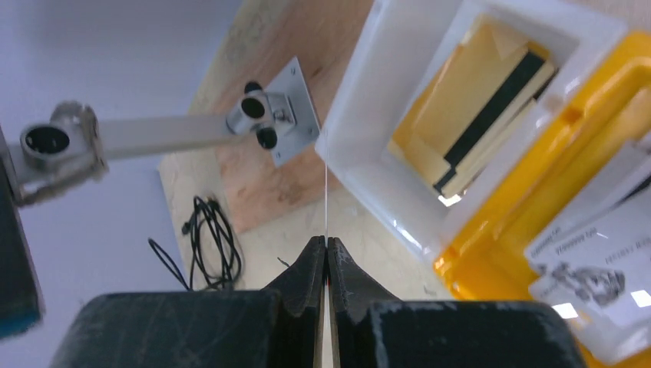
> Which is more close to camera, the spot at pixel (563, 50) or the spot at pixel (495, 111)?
The spot at pixel (563, 50).
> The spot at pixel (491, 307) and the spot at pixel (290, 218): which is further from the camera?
The spot at pixel (290, 218).
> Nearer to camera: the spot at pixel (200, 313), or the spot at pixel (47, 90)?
The spot at pixel (200, 313).
